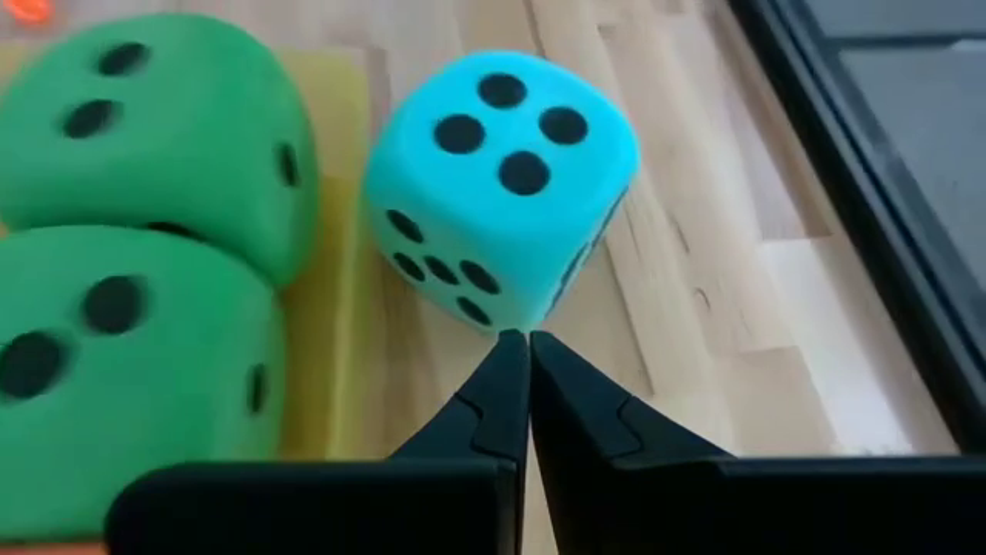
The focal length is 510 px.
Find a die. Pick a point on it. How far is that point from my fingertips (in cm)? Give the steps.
Where the fingertips would meet: at (535, 363), depth ≈ 10.9 cm
Die: at (504, 159), depth ≈ 17.0 cm
Forward = object depth - fingertip depth = 17.0 - 10.9 = 6.1 cm
Right of the fingertips ≈ -0.4 cm
Down from the fingertips ≈ -5.8 cm
Distance = sqrt(forward^2 + right^2 + down^2) = sqrt(6.1^2 + (-0.4)^2 + (-5.8)^2) = 8.4 cm
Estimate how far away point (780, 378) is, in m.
0.23
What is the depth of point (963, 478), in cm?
3.5
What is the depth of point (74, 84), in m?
0.16
